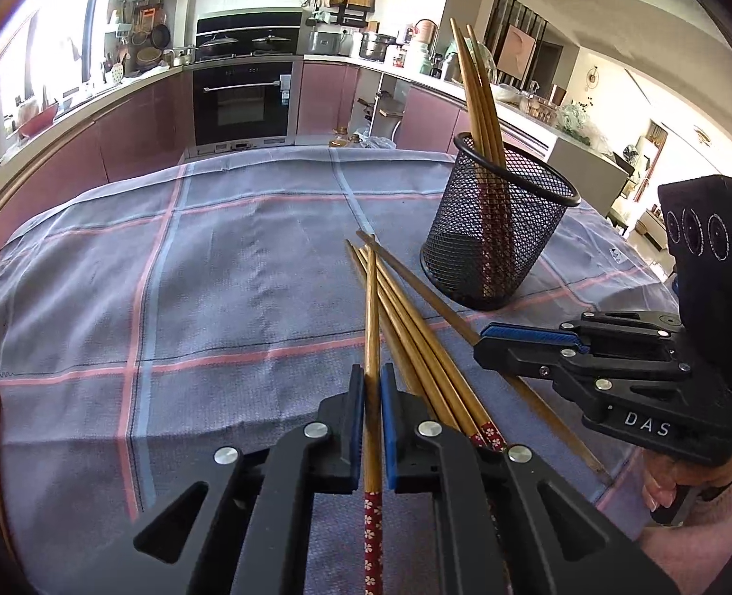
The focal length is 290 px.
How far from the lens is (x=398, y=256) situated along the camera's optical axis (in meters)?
0.215

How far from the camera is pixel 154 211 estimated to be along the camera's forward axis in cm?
20.5

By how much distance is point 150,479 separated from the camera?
0.084 m

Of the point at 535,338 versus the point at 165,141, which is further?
the point at 165,141

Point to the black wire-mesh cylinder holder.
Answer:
[498, 243]

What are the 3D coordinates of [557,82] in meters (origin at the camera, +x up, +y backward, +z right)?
(3.128, -2.639, 2.753)

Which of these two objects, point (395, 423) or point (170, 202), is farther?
point (170, 202)

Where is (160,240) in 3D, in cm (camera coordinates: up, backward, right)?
(4.4, -18.3, -16.0)

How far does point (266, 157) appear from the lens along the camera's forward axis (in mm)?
272

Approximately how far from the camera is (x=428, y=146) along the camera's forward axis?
42.65 inches

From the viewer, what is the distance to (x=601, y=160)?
2.063 ft

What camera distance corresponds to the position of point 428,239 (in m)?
0.208

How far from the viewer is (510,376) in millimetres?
142

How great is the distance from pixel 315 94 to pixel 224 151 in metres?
0.851

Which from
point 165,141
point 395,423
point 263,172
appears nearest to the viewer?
point 395,423

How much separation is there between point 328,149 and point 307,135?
7.173 feet

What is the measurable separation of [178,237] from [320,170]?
0.159 meters

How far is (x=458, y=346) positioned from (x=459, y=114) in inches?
39.34
